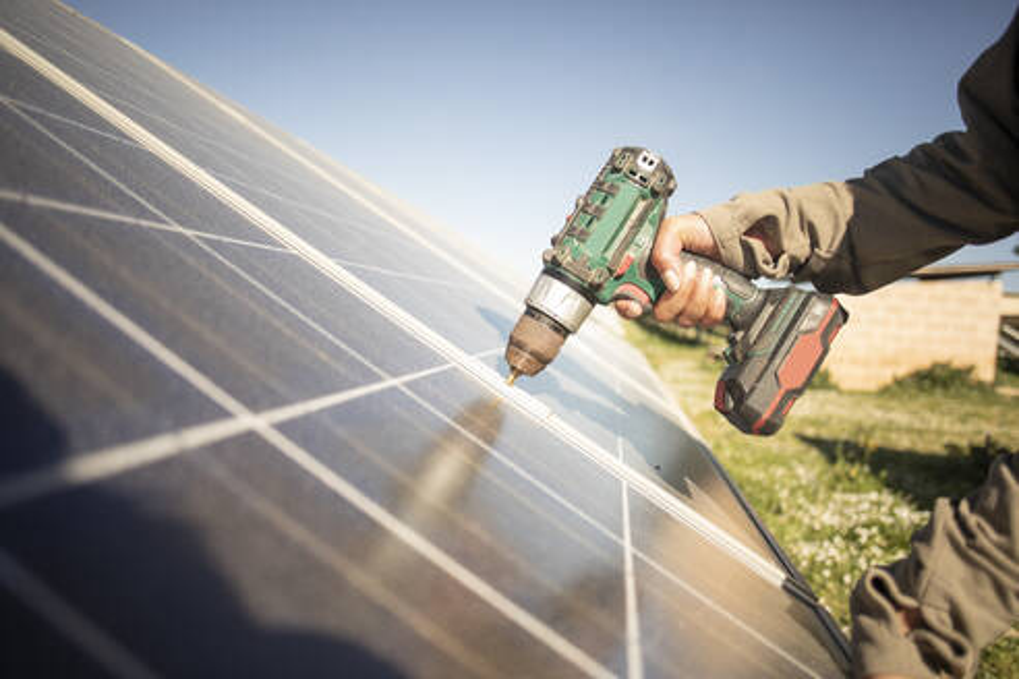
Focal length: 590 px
Relative to the camera, the point at x=651, y=243 sits at a depth of 442 mm.
The camera sees the drill battery pack at a depth of 430 mm.
In this image, the depth of the point at x=719, y=249 is roughly 455 mm.
The distance between the camera and the green drill body comes out to 427 mm.
The distance of the green drill body at pixel x=616, y=230 from the cordless drill at pixel x=626, y=272 is about 36 mm.
The cordless drill lies at roughly 447 mm from the camera.
Going straight from the point at x=719, y=249 to the drill battery pack at pixel x=777, y=359 covers 94 mm.
